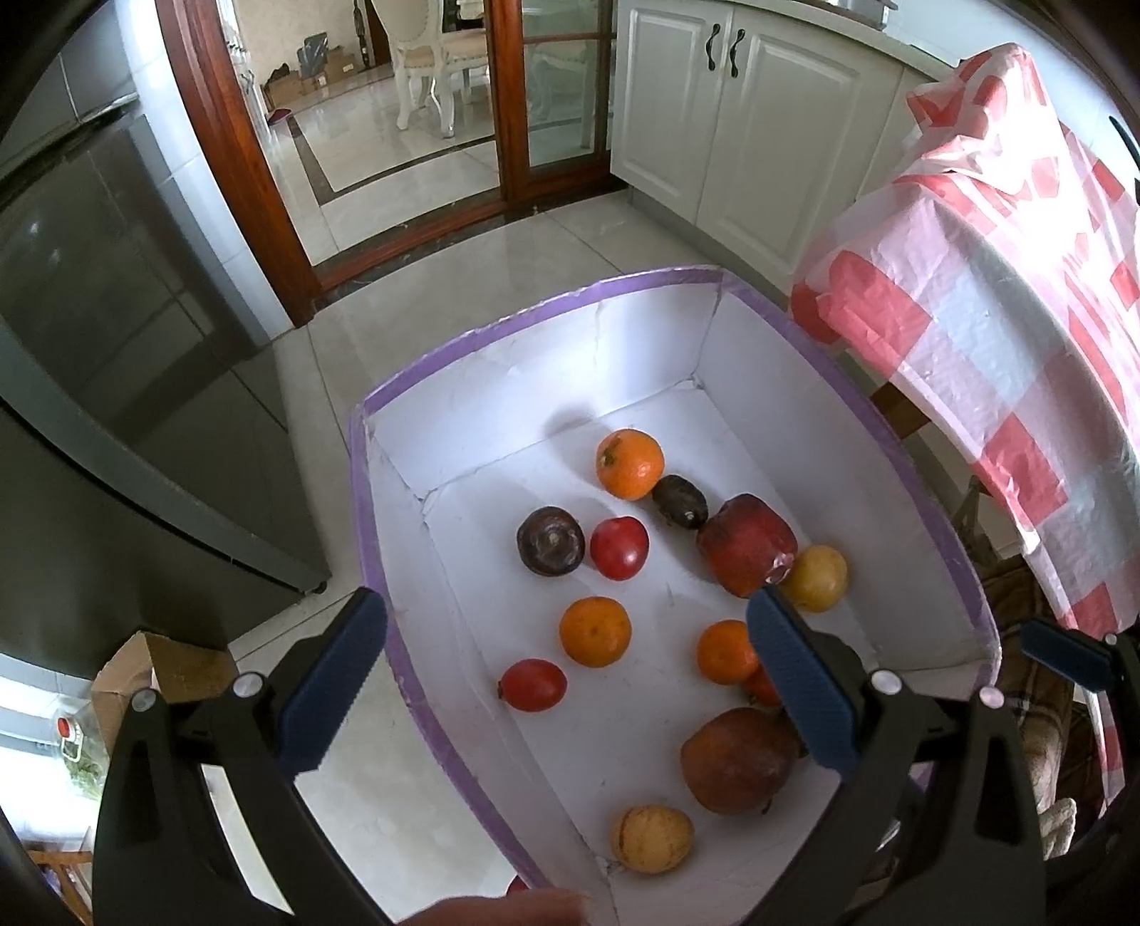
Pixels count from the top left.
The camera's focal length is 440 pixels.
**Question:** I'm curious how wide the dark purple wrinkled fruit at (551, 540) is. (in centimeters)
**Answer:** 4 cm

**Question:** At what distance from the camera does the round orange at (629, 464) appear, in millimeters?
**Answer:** 267 mm

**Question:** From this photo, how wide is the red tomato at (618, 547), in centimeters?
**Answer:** 4 cm

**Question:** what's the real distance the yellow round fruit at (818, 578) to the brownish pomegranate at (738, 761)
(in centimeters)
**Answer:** 12 cm

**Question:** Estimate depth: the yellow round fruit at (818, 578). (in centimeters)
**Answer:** 23 cm

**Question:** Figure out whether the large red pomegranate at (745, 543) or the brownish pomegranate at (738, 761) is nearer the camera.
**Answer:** The brownish pomegranate

